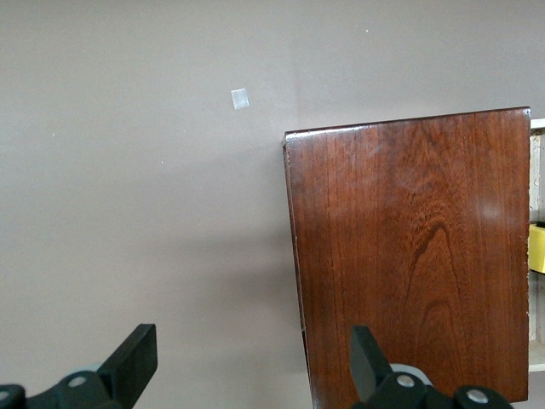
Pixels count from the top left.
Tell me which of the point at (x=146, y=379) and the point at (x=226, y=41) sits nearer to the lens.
point at (x=146, y=379)
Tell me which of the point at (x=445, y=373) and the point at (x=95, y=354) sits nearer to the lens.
point at (x=445, y=373)
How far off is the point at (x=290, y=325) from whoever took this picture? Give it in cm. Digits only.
59.4
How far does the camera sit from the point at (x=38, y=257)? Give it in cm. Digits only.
57.0
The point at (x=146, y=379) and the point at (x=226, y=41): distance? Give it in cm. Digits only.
50.8
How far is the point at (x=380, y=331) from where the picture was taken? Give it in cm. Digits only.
37.1
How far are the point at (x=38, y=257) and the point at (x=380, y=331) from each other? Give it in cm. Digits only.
56.9
